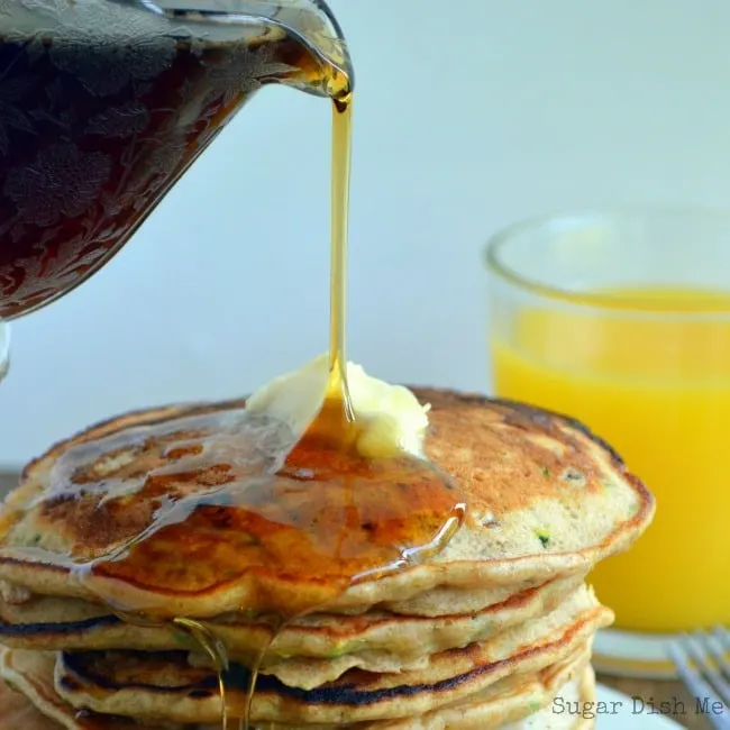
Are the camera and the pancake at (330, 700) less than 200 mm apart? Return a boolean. False
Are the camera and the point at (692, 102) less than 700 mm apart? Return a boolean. True
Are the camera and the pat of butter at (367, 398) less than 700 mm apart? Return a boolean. True
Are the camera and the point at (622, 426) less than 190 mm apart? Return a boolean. False
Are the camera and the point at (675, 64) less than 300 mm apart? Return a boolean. False
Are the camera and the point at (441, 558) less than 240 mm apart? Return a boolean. False
